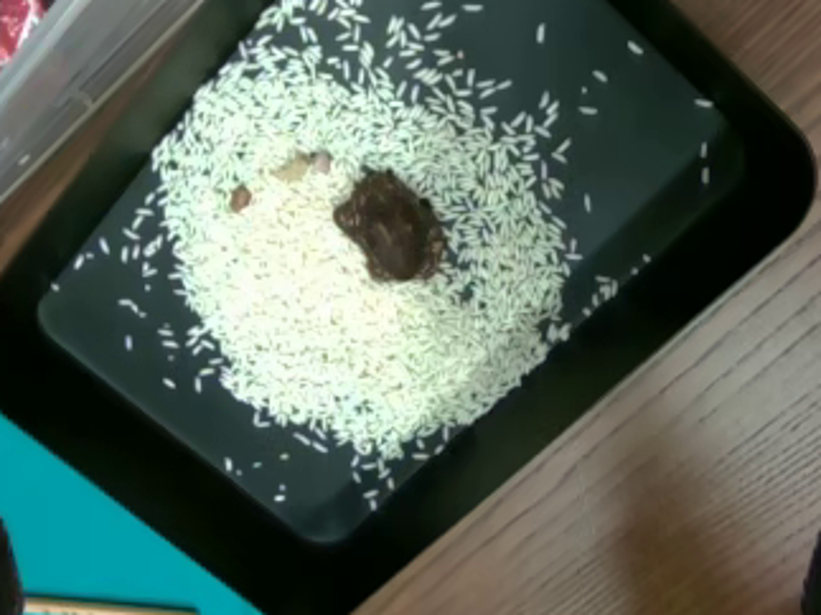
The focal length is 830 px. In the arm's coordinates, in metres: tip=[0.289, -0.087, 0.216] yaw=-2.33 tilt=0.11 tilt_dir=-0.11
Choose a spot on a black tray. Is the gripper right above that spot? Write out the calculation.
Black tray: pixel (303, 552)
Where the gripper would land: (450, 150)
Error right in the image ≈ -0.062 m
Error up in the image ≈ -0.182 m
Image right, in the arm's axes = (cos(yaw), sin(yaw)) = (cos(-2.33), sin(-2.33)) = (-0.688, -0.725)
Image up, in the arm's axes = (-sin(yaw), cos(yaw)) = (0.725, -0.688)
Move = error right × image right + error up × image up = -0.062 × (-0.688, -0.725) + (-0.182) × (0.725, -0.688) = (-0.089, 0.170) m
Goal = tip + move = (0.289, -0.087) + (-0.089, 0.170) = (0.200, 0.083) m
Length of the move = √((-0.089)² + 0.170²) = 0.192 m
Lined up (within 0.02 m)? 0.192 ≥ 0.02, so no
